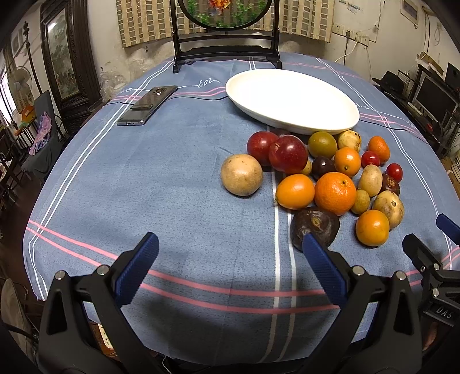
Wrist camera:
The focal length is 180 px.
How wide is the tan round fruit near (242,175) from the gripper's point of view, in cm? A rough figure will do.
4 centimeters

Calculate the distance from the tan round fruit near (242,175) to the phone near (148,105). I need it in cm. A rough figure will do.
27 centimeters

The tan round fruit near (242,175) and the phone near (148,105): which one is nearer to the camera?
The tan round fruit

